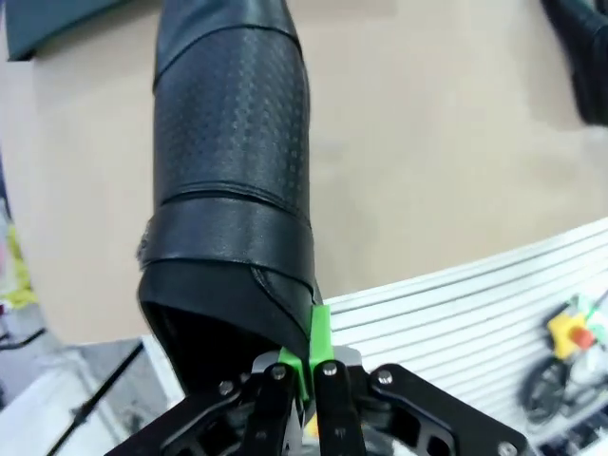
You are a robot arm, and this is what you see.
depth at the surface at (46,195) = 34.9 cm.
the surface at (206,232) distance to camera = 10.8 cm.
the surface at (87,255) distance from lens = 36.4 cm.
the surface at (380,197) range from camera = 36.4 cm.
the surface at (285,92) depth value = 12.7 cm.
